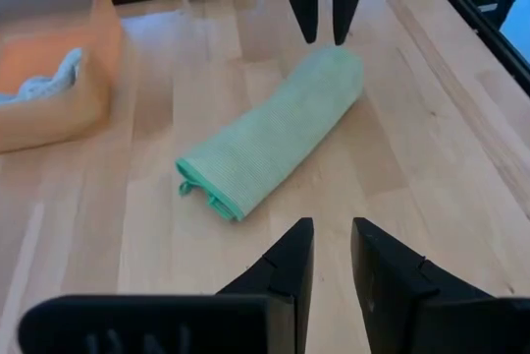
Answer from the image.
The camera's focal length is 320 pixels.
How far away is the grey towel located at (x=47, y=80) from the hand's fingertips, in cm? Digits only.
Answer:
40
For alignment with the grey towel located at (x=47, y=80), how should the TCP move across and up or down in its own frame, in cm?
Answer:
29 left and 4 up
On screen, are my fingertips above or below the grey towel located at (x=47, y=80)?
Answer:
below
